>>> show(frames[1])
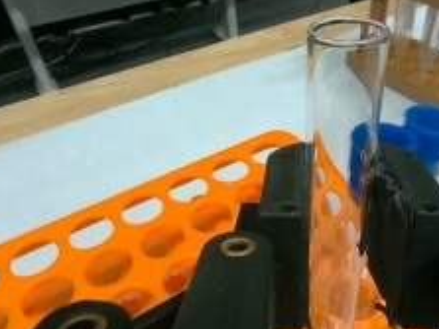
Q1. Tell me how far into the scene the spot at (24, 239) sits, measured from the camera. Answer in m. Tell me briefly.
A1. Maybe 0.194 m.

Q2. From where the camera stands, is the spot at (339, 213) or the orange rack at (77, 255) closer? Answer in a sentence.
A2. The spot at (339, 213) is nearer.

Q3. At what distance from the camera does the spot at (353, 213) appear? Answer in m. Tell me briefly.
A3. Approximately 0.081 m.

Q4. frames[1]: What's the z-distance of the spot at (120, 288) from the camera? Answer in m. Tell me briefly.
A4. Roughly 0.167 m from the viewpoint.

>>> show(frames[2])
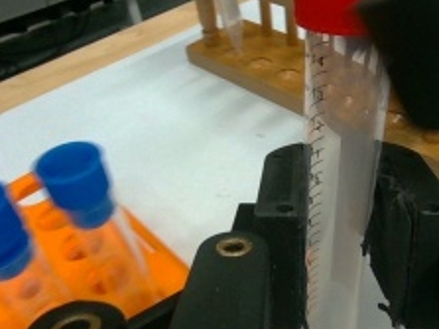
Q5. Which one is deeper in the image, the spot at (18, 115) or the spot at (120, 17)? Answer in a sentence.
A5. The more distant is the spot at (120, 17).

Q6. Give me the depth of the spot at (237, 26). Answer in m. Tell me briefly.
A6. Close to 0.338 m.

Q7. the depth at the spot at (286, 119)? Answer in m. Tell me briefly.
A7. Estimated at 0.302 m.

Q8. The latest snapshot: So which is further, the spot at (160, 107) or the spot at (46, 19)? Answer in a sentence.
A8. The spot at (46, 19) is further away.

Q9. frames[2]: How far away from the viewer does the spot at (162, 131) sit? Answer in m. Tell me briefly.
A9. 0.316 m.

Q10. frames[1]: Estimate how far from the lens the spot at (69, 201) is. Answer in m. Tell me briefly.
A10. 0.283 m.

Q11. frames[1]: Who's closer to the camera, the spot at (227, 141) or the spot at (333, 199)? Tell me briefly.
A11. The spot at (333, 199), by the look of it.

